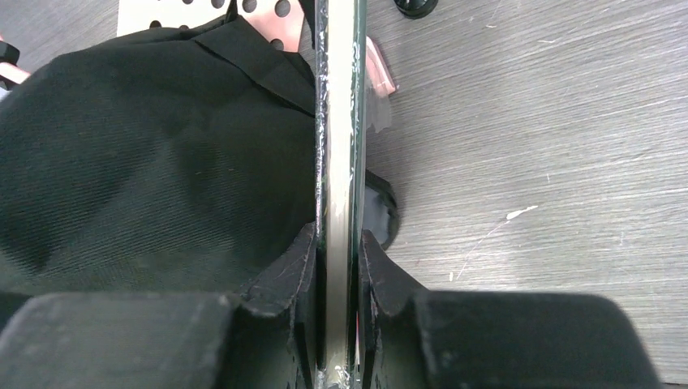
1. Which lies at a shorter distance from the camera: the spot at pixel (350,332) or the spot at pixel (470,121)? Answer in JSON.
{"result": "spot at pixel (350,332)"}
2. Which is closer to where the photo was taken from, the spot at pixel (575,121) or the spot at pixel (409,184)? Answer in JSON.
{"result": "spot at pixel (575,121)"}
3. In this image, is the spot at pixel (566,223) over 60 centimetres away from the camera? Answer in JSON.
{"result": false}
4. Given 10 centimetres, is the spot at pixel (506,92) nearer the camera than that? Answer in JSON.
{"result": false}
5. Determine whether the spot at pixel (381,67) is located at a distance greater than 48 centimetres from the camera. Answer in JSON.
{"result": false}
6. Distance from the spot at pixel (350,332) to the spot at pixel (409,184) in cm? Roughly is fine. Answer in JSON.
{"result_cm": 26}
